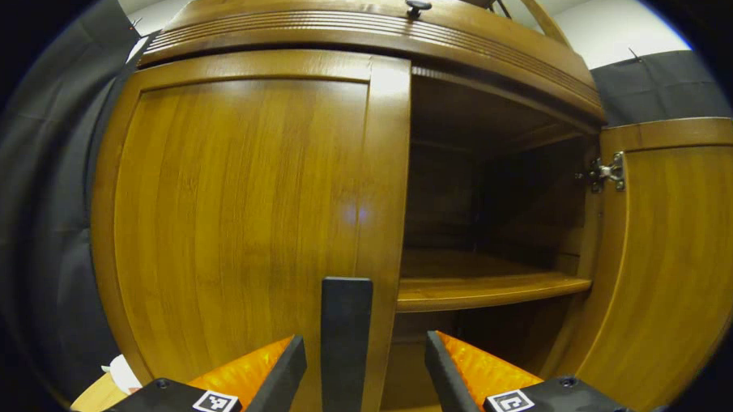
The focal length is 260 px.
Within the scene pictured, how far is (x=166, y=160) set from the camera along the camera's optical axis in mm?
156

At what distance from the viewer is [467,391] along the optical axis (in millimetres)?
71

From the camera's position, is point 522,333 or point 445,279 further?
point 522,333

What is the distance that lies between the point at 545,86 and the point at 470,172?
1.126 ft

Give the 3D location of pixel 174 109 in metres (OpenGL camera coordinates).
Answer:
(-0.155, 0.093, -0.155)

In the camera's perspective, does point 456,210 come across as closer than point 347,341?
No

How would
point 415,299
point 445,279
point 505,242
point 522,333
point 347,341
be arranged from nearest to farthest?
point 347,341 → point 415,299 → point 445,279 → point 522,333 → point 505,242

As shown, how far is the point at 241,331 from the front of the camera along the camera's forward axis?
16.6 cm

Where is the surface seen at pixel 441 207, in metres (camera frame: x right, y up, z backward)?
(0.157, -0.003, -0.529)

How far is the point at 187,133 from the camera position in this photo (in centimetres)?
15.8

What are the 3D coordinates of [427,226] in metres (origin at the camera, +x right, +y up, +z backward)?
(0.127, -0.047, -0.526)

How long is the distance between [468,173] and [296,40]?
1.531 feet

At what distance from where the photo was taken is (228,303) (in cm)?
16.6

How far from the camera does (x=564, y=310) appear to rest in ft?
0.805

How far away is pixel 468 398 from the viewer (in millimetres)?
66

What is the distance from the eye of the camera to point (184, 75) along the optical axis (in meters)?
0.152

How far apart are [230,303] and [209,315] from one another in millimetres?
26

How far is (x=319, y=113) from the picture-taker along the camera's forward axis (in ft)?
0.571

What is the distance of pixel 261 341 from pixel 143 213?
15.3 centimetres

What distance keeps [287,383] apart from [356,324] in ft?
0.250

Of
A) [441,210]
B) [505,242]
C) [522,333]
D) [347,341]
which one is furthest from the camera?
[441,210]

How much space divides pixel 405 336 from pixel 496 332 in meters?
0.231
